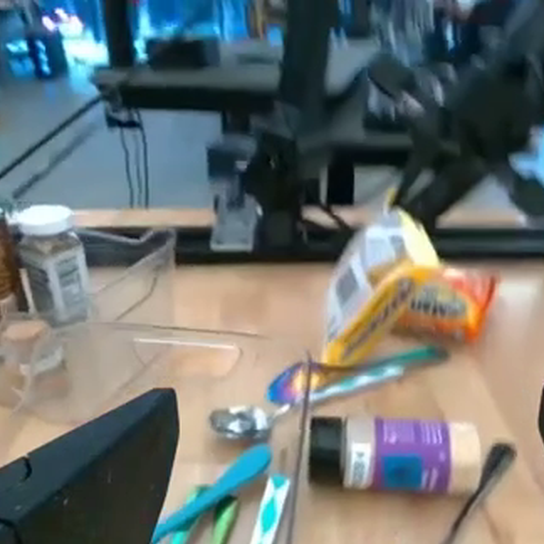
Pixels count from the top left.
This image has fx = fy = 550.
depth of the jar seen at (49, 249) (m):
0.48
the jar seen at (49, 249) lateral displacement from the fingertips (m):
left by 0.24
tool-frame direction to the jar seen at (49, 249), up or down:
down
